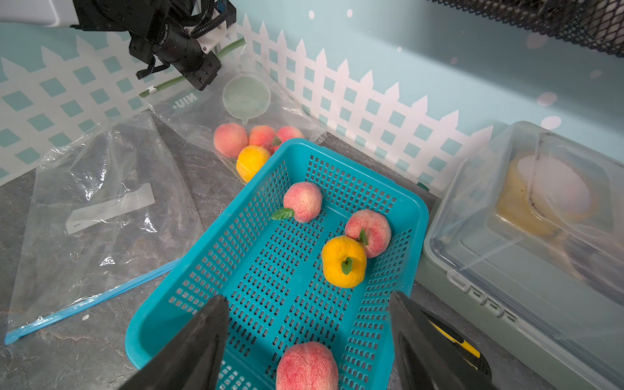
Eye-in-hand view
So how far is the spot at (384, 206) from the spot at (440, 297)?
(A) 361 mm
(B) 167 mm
(B) 167 mm
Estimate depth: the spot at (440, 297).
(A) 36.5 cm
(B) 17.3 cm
(A) 36.5 cm
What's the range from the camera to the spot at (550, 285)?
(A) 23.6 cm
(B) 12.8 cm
(A) 23.6 cm
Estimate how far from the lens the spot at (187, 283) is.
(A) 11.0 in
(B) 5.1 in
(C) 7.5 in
(A) 11.0 in
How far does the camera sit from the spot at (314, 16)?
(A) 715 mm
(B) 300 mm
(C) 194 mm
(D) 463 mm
(D) 463 mm
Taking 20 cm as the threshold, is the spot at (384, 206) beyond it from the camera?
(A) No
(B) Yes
(B) Yes
